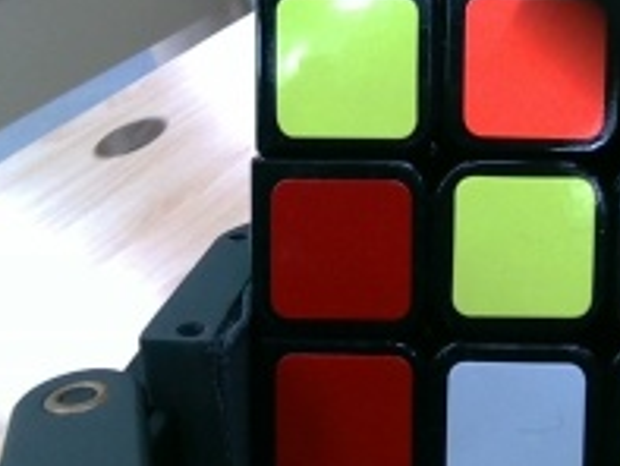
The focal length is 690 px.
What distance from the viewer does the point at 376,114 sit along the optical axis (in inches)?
3.10

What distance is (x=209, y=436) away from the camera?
0.251ft

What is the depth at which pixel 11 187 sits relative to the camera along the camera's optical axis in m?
0.466

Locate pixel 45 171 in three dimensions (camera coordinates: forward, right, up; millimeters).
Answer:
(470, -165, 39)

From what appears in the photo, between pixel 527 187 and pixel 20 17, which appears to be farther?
pixel 20 17

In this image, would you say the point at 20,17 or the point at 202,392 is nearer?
the point at 202,392

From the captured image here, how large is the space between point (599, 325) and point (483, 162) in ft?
0.076

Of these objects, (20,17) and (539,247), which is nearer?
(539,247)

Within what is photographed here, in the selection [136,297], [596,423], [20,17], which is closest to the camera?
[596,423]

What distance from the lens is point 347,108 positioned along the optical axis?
7.9 centimetres

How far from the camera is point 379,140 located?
0.259 ft

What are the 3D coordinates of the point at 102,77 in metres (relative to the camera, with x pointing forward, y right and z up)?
(1.731, -0.480, 0.368)

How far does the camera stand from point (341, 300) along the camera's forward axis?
80 mm

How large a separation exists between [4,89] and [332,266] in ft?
5.452

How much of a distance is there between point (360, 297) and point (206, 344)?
1.8 centimetres

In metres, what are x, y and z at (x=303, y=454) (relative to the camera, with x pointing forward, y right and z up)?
(0.082, -0.001, -0.026)

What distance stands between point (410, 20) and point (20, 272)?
13.24 inches

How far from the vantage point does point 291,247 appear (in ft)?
0.265

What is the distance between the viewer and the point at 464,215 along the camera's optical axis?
3.02 inches

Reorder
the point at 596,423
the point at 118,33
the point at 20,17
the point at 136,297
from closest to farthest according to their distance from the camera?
the point at 596,423 → the point at 136,297 → the point at 20,17 → the point at 118,33

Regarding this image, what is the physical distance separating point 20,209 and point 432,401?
40.2 cm

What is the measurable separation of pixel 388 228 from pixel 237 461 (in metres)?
0.032

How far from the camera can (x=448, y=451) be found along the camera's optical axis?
0.078m
